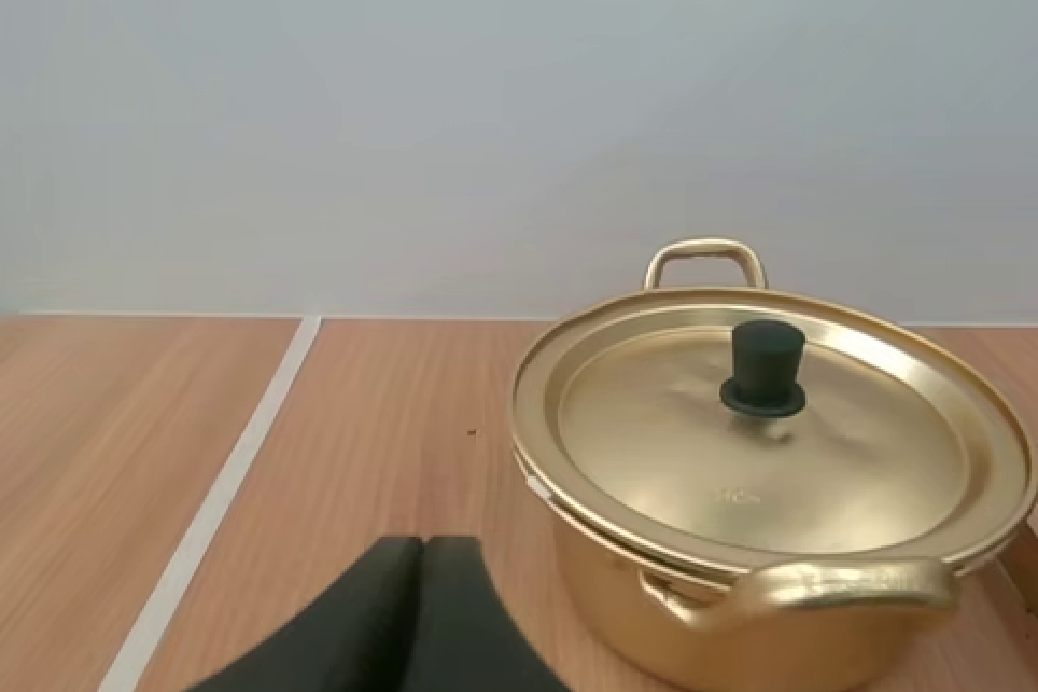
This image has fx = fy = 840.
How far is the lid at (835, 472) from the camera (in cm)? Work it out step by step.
True span ≈ 16.6 cm
Endpoints: (551, 327), (988, 551)
Span in the image = √((988 − 551)² + (551 − 327)²) = 491 px
Depth = focal length × true span / span in the image = 840 × 16.6 / 491 = 28.4 cm
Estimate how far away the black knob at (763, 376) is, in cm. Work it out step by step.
True span ≈ 3.2 cm
Endpoints: (763, 320), (763, 417)
Span in the image = 417 − 320 = 97 px
Depth = focal length × true span / span in the image = 840 × 3.2 / 97 = 27.7 cm
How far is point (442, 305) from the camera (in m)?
0.498
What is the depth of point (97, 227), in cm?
48.2
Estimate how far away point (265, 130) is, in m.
0.449
